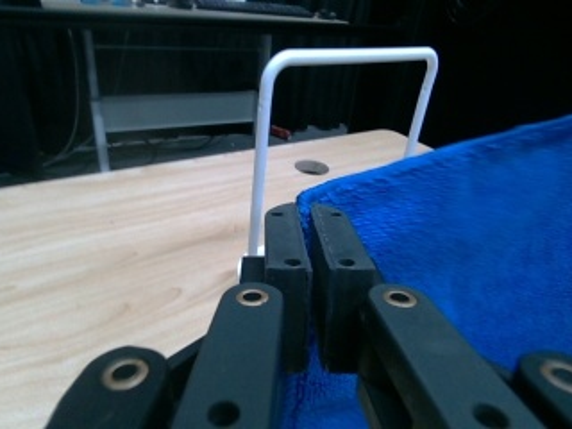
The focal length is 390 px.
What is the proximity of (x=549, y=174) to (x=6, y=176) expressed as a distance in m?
2.002

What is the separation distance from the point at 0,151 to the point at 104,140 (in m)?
0.372

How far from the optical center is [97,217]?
39.3cm

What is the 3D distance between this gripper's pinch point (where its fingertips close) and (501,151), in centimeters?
8.4

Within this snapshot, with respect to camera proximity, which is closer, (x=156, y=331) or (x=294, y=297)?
(x=294, y=297)

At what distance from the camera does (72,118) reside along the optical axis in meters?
1.778

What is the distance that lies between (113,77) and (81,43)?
0.186m

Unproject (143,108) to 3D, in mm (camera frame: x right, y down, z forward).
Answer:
(-601, -450, 1605)

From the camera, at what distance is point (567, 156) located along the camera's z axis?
15.7 centimetres

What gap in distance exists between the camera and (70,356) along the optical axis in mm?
254

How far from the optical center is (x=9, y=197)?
1.319 ft

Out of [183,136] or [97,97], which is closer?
[97,97]

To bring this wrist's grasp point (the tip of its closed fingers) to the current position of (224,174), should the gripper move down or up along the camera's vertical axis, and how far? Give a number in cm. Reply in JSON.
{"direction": "up", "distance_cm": 6.1}

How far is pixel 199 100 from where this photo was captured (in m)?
1.724

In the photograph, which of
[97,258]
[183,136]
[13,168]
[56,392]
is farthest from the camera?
[183,136]

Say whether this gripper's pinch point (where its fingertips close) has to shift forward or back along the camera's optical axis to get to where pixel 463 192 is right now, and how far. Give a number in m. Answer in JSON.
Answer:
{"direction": "forward", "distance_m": 0.023}

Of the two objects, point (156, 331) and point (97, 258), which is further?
point (97, 258)

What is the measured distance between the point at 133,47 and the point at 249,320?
1.961 metres

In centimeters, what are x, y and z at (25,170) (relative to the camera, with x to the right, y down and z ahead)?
(-98.6, -16.6, 141.0)

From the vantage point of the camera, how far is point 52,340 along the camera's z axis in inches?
10.35

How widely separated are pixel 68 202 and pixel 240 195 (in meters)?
0.190

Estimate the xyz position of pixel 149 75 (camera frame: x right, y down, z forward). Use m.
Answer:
(-0.673, -0.681, 1.868)

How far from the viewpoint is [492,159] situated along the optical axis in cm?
14.1

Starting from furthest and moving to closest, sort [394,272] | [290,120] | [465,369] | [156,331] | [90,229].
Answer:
[290,120] → [90,229] → [156,331] → [394,272] → [465,369]

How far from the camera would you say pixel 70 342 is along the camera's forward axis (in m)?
0.263

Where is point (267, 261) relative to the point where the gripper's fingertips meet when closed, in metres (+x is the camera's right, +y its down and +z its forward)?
(-0.007, 0.002, -0.034)

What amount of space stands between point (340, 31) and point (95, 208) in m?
1.135
